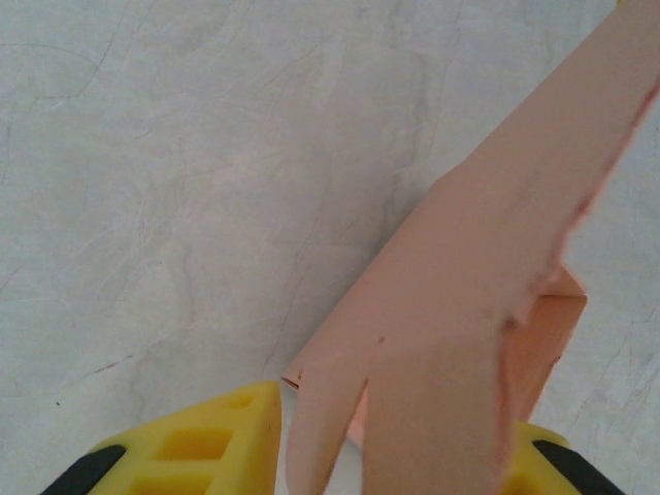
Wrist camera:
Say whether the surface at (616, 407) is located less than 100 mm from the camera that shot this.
no
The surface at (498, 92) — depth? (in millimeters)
309 mm
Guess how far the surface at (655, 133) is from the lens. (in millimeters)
355 mm
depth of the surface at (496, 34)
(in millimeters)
323 mm
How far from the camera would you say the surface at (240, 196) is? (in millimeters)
228 mm
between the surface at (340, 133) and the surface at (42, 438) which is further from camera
the surface at (340, 133)
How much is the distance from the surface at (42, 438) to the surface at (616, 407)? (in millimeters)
335 mm
